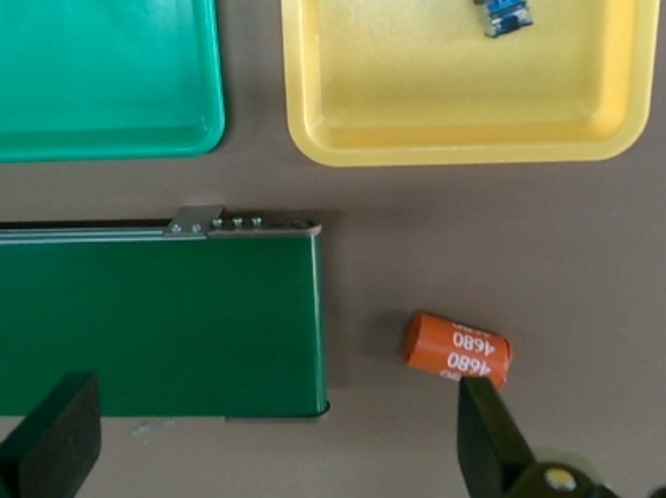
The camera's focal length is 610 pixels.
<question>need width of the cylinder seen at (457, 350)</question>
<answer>4.4 centimetres</answer>
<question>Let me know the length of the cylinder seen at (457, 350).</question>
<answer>8.5 centimetres</answer>
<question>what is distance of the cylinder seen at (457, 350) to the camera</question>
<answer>48.9 centimetres</answer>
